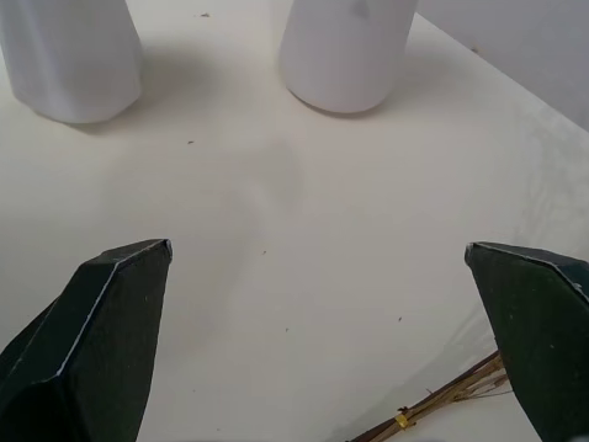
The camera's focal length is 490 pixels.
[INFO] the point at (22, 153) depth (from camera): 27.8 cm
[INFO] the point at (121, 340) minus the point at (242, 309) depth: -18.5 cm
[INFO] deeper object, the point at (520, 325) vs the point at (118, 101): the point at (118, 101)
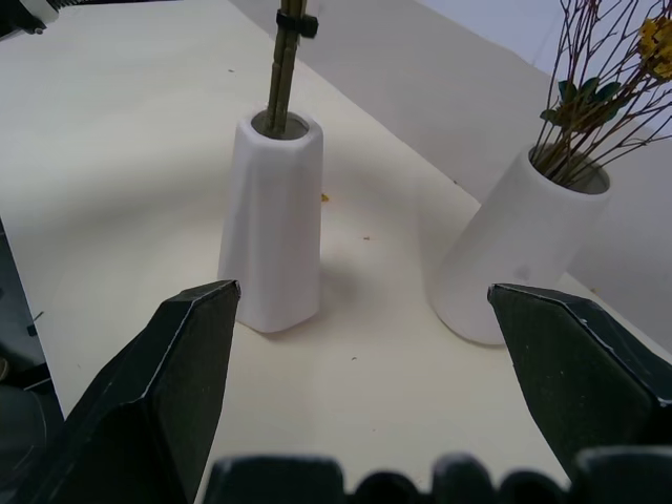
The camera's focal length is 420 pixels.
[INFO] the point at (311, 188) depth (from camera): 23.4 cm
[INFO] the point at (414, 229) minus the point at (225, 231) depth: 15.8 cm
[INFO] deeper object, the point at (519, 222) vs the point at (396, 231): the point at (396, 231)
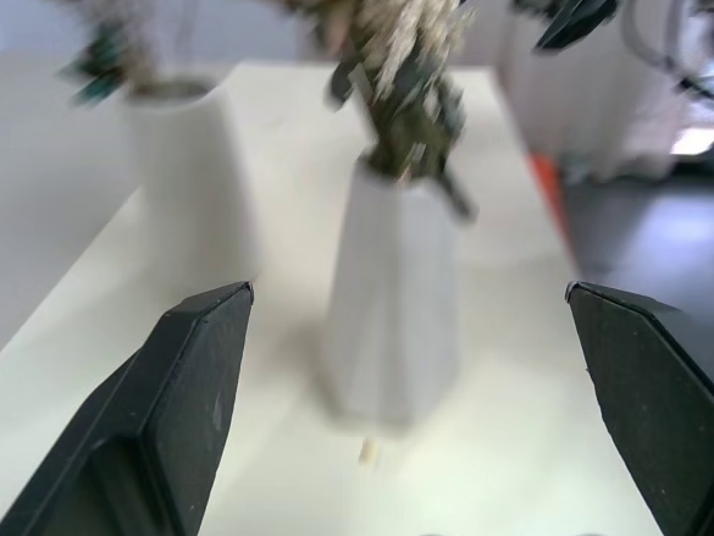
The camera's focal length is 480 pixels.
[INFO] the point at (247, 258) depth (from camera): 35.3 cm
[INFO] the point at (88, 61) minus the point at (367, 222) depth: 4.9 cm
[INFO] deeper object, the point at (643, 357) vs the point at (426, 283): the point at (426, 283)
